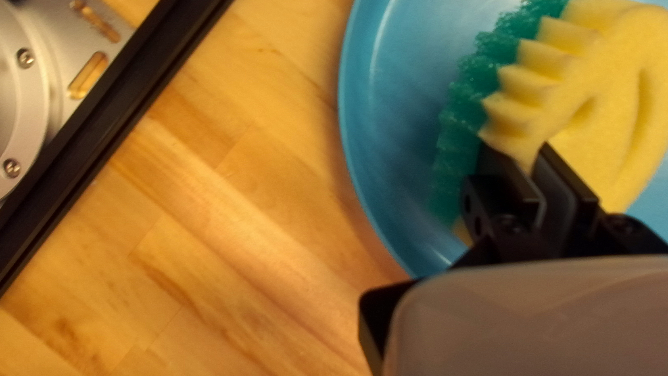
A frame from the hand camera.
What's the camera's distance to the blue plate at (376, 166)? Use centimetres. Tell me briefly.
Roughly 22.0 cm from the viewpoint.
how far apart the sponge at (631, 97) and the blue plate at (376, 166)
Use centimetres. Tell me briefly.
Close to 11.1 cm.
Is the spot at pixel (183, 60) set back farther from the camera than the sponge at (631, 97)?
Yes.
